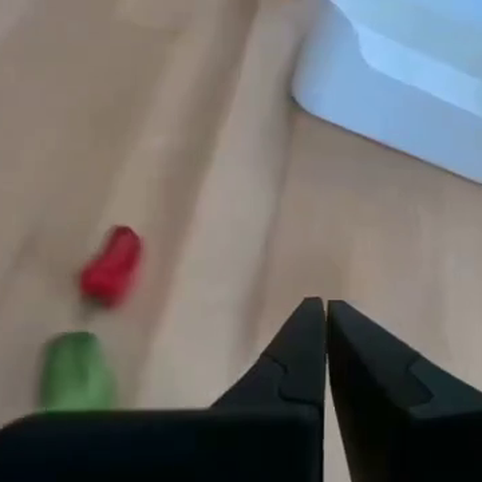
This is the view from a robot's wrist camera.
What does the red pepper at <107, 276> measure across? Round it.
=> 2 cm.
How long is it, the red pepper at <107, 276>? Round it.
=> 4 cm.
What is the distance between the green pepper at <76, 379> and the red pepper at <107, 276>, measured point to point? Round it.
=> 4 cm.
